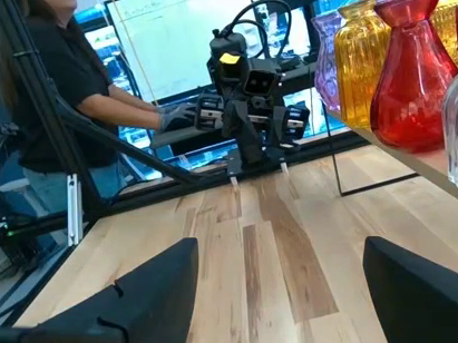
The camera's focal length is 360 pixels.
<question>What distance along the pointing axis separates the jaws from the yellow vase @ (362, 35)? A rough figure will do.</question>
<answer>246 millimeters</answer>
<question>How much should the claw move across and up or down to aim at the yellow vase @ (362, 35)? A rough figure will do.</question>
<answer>87 millimeters to the right and 72 millimeters up</answer>
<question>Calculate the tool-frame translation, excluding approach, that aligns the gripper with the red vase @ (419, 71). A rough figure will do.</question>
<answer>103 millimeters to the right and 45 millimeters up</answer>
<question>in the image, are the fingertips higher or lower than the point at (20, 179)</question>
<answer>lower</answer>
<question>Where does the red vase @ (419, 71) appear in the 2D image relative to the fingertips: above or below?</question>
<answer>above</answer>
